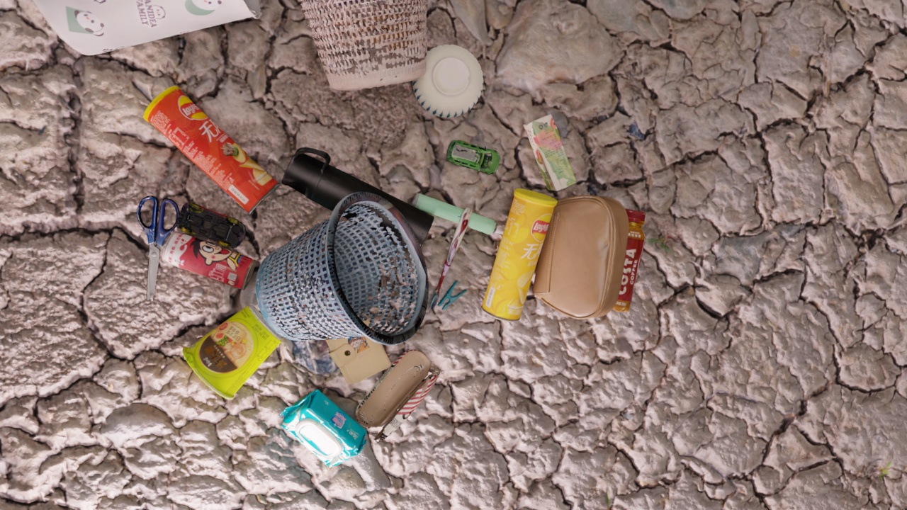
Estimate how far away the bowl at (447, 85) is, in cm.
104.7
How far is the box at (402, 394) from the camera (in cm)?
109.8
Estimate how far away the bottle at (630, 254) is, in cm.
112.4
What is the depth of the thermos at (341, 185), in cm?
104.1
